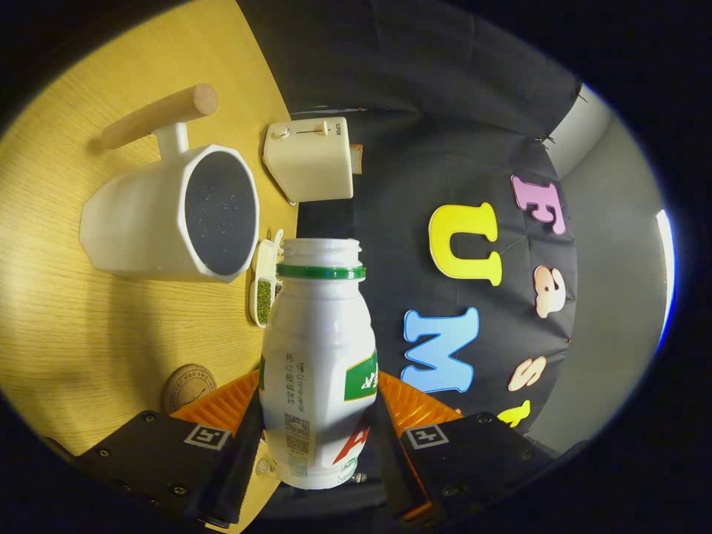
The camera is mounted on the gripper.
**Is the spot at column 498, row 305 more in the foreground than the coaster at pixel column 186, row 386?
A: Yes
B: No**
B

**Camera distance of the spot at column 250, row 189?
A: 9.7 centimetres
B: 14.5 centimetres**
B

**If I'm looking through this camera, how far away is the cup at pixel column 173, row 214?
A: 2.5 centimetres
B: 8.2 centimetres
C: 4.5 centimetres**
B

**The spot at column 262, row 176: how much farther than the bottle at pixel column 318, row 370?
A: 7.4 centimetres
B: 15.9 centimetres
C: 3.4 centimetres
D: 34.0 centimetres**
D

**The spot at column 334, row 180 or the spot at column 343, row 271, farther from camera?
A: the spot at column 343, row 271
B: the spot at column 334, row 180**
B

